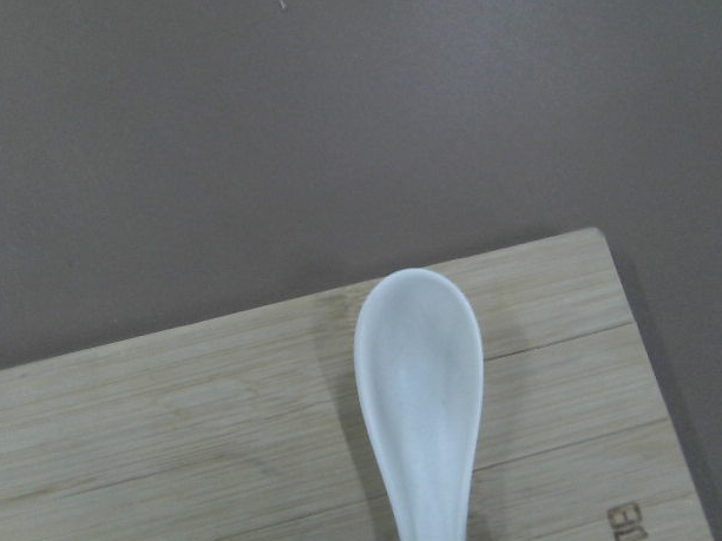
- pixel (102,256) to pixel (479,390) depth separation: 3 cm
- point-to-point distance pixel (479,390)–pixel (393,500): 4 cm
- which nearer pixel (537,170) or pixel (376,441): pixel (376,441)
